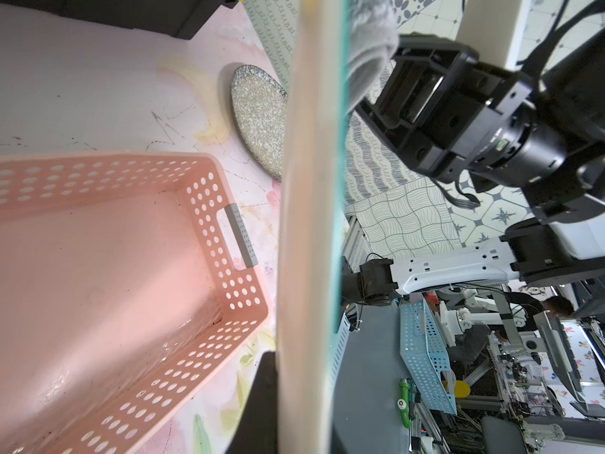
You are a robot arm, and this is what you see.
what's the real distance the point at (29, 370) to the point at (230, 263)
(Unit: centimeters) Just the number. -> 19.7
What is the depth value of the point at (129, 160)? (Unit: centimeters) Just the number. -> 22.8
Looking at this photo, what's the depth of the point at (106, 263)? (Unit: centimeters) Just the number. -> 25.2
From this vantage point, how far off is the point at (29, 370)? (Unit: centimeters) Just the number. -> 19.1
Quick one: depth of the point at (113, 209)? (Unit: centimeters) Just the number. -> 27.0
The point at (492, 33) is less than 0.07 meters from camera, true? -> No
